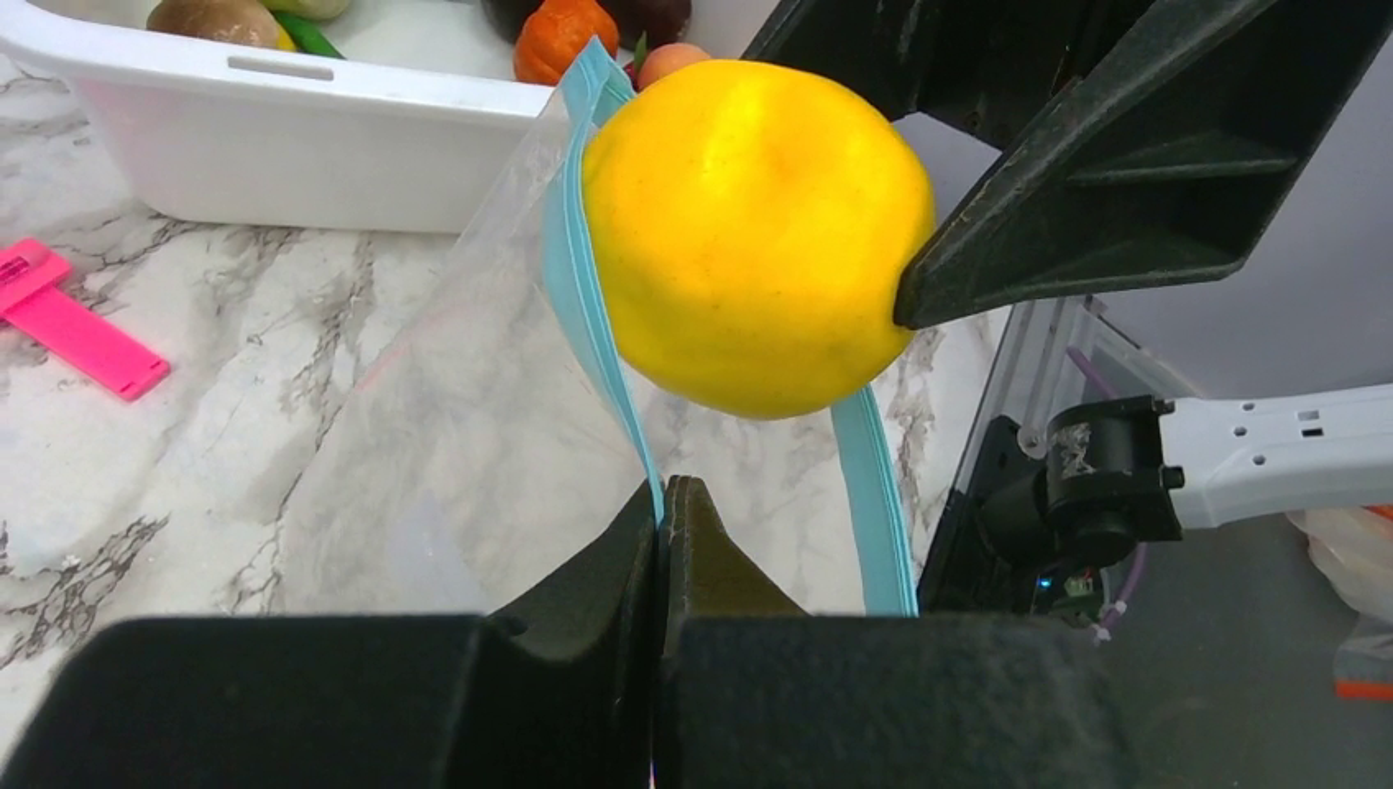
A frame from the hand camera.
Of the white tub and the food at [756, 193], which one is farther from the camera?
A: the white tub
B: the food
A
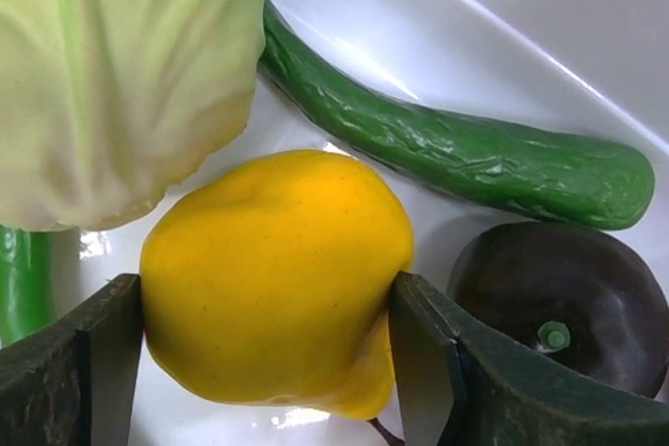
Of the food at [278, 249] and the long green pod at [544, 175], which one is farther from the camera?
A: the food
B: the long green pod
B
